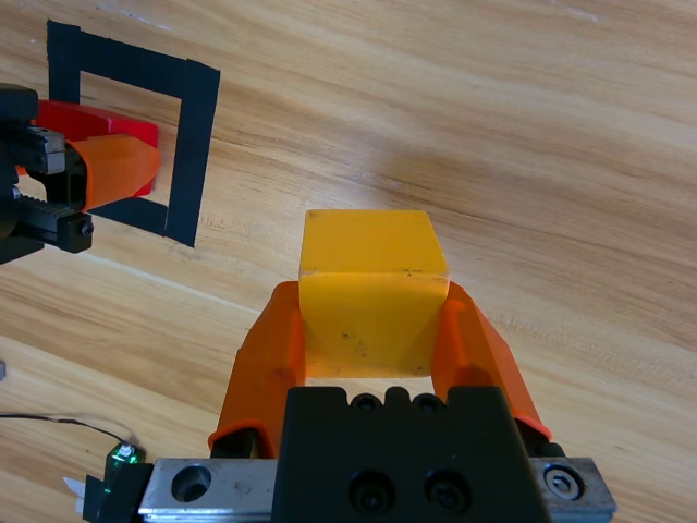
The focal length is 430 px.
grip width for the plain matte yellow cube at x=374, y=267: 0.041 m
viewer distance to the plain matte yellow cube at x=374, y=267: 0.118 m
